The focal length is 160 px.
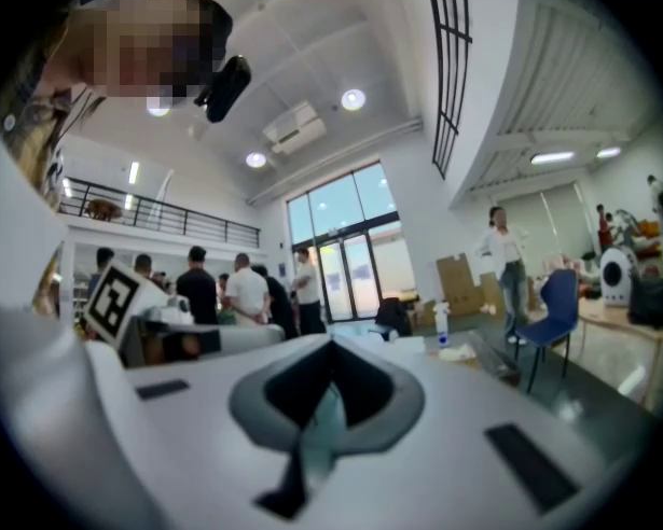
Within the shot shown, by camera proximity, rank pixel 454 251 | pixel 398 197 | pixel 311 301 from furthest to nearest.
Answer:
pixel 398 197 > pixel 454 251 > pixel 311 301

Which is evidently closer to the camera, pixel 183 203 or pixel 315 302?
pixel 315 302

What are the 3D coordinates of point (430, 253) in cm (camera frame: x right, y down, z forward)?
(221.7, -23.7, 329.0)

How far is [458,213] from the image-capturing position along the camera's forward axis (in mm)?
2972

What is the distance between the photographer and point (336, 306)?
4.420 metres

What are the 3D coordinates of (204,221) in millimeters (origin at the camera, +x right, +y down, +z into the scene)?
(-3511, -1171, 3694)

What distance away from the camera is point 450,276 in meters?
2.849

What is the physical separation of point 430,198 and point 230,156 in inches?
242.89

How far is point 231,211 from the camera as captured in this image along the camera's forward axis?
4.507m

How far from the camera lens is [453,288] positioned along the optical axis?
2792mm

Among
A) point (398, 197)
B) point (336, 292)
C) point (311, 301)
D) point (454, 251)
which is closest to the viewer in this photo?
point (311, 301)

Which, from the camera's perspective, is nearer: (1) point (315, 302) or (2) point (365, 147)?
(1) point (315, 302)

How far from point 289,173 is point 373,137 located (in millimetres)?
2935

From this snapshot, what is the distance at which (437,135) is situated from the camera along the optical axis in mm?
2333

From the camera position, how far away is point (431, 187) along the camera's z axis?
10.681ft

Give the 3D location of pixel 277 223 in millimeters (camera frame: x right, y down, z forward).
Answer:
(-1808, -1385, 5158)

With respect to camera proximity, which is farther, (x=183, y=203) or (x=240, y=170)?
(x=240, y=170)

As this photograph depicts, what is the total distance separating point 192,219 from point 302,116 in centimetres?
381.1

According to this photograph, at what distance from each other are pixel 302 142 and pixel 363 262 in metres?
3.673

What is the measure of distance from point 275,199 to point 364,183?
3.121 m

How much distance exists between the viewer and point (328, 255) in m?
4.613

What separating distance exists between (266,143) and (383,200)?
406.1 cm

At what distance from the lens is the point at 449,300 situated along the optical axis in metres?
2.815
